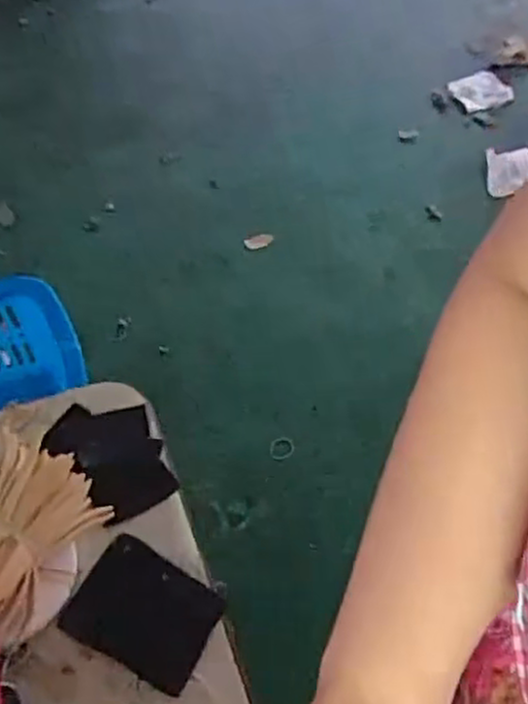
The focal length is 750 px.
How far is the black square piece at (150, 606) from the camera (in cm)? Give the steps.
Opposite edges: (84, 578), (203, 651)
Actual size ≈ 10.1 cm
Apparent size = √((203 - 84)² + (651 - 578)²) = 140 px
Distance = focal length × actual size / apparent size = 750 × 10.1 / 140 = 54.1 cm
